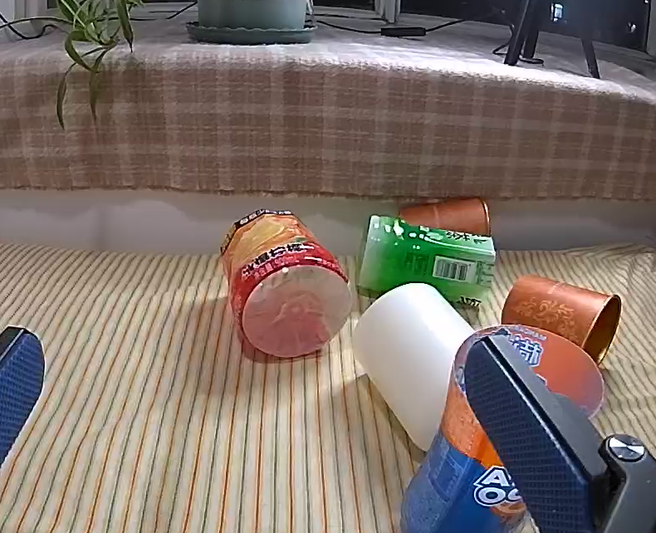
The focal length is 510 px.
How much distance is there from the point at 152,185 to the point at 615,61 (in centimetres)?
139.4

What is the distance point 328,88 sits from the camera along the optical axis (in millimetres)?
441

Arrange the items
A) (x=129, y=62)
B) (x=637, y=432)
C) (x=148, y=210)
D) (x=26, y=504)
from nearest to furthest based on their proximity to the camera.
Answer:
1. (x=26, y=504)
2. (x=637, y=432)
3. (x=129, y=62)
4. (x=148, y=210)

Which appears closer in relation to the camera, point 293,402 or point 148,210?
point 293,402

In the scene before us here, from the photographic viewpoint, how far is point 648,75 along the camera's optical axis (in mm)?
1260

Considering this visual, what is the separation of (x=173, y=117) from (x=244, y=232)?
139mm

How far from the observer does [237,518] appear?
25.4 centimetres

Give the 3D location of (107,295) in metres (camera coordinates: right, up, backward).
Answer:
(-0.191, -0.029, -0.417)

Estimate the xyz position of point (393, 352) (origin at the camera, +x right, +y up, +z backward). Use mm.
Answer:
(41, -54, -314)

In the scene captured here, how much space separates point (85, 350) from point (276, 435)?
0.16 m

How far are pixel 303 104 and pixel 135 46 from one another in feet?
0.59

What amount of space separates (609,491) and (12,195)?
0.54 meters

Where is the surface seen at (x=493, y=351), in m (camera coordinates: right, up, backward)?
(0.035, -0.019, -0.104)

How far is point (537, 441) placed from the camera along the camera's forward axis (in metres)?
0.08

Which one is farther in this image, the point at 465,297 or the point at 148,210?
the point at 148,210

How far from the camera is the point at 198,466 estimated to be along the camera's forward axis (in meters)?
0.28

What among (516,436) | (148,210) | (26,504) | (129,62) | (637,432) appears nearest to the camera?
(516,436)

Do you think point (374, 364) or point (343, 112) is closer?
point (374, 364)

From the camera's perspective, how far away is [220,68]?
0.42 meters

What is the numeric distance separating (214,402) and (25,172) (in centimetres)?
30.7

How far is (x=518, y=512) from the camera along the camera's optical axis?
0.20 metres

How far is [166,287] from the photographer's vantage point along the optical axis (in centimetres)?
44.1

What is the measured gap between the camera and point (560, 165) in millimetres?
513
